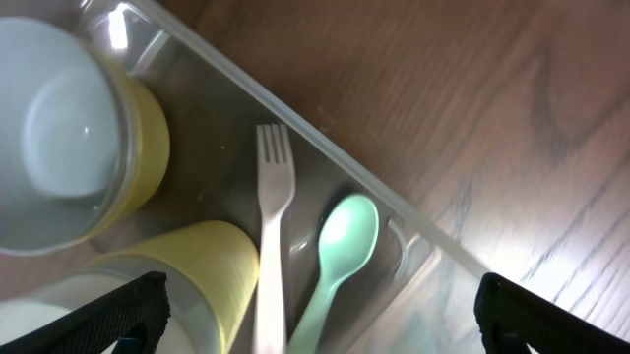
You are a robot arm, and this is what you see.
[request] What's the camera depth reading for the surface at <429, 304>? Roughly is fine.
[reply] 20 cm.
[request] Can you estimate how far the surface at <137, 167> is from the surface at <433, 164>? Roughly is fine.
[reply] 17 cm.
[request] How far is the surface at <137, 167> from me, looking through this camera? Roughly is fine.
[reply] 17 cm.
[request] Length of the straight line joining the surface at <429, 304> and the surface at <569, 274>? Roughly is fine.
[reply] 8 cm.
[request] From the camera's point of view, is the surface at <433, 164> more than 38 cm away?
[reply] No.
